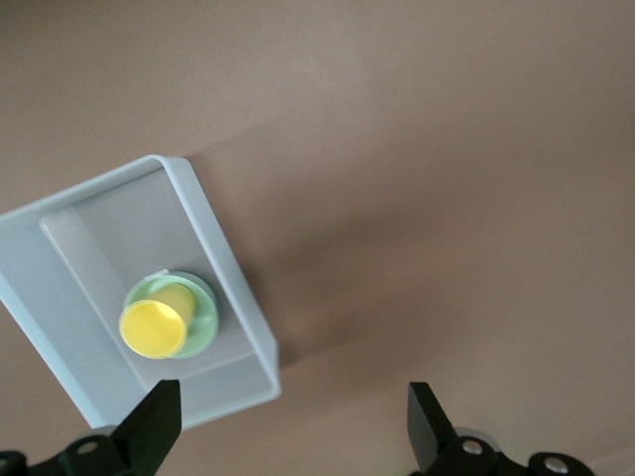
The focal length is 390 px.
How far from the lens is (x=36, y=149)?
18.98 inches

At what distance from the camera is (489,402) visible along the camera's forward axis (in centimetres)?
61.6

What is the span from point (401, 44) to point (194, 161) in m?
0.29

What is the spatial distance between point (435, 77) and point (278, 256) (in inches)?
12.05

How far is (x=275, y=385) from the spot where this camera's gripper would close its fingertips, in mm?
342

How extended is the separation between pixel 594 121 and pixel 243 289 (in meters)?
0.51

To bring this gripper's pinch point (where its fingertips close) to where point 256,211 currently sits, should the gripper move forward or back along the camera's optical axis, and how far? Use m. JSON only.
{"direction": "forward", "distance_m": 0.350}

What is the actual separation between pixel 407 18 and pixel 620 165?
13.67 inches

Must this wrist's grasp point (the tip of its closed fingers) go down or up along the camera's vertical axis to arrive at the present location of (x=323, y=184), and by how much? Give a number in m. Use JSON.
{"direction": "up", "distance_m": 0.138}

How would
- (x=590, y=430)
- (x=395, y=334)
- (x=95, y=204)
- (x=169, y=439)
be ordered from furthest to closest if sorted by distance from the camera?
(x=590, y=430) → (x=395, y=334) → (x=95, y=204) → (x=169, y=439)

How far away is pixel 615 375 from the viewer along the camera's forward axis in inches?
24.04

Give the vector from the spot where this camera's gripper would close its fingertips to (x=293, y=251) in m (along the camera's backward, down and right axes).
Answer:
(-0.368, -0.050, -0.028)

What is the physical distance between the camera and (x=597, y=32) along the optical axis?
46.5cm

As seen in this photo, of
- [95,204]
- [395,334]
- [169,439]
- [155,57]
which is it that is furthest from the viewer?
[395,334]

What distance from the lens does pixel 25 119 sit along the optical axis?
47.1 cm

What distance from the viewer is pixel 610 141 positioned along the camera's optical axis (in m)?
0.50

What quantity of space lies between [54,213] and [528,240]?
25.51 inches

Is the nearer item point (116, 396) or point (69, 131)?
point (69, 131)

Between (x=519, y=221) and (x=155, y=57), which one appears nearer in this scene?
(x=155, y=57)

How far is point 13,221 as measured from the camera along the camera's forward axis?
1.408 feet

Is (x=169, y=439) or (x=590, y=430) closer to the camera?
(x=169, y=439)

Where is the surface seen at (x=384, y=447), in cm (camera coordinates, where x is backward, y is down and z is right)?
(-63.6, 34.2, 10.6)

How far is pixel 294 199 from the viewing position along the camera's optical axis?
0.51 m

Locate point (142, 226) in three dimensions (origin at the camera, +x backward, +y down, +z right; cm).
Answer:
(-51.6, -2.1, -24.0)

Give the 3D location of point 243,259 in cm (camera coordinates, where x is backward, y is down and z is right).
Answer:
(-53.4, 2.4, -10.7)

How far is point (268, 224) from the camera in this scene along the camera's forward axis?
1.707 ft

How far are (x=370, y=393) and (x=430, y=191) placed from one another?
32.5 centimetres
